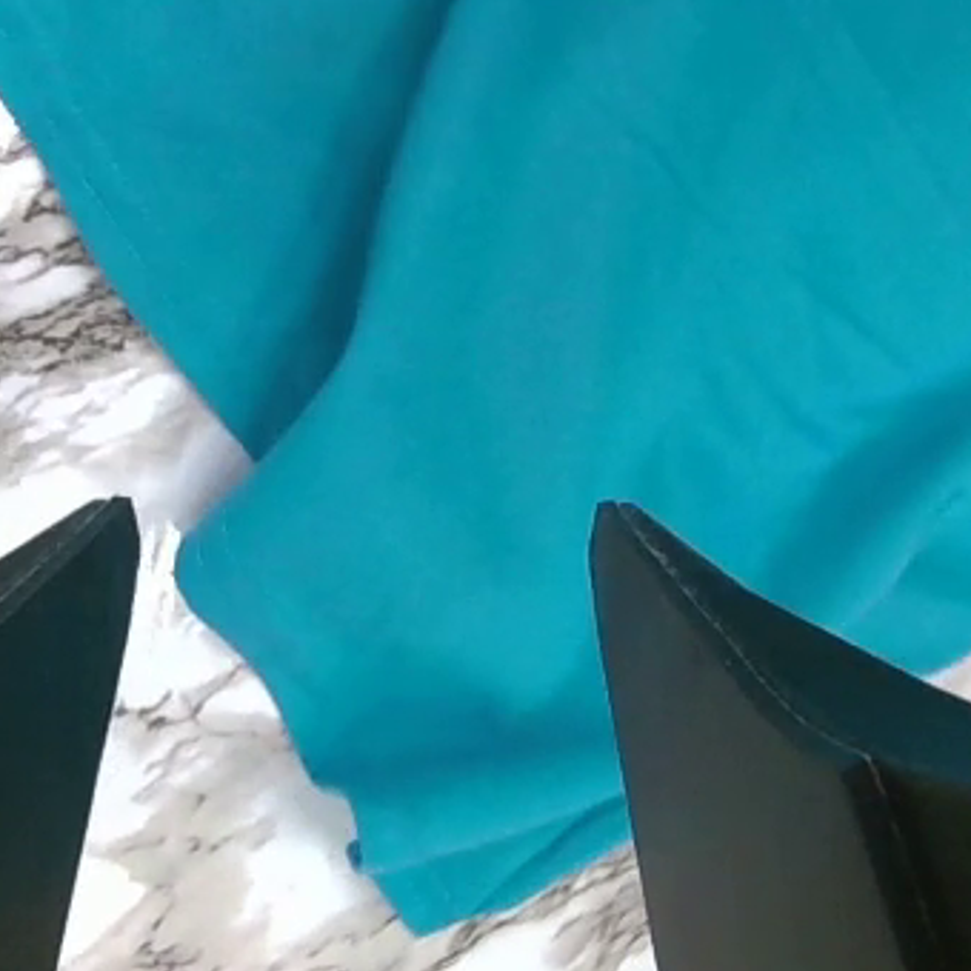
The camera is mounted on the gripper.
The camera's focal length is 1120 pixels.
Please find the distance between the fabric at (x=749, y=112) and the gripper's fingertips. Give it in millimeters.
174
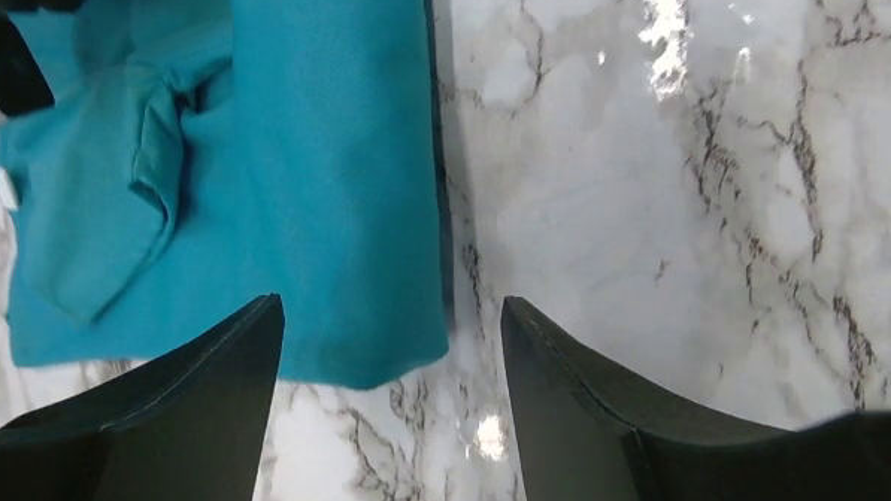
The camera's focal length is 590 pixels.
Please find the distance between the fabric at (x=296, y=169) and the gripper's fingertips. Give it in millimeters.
58
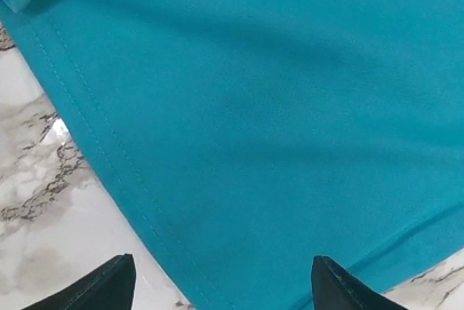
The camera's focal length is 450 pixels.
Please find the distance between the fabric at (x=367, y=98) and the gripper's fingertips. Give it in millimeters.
109
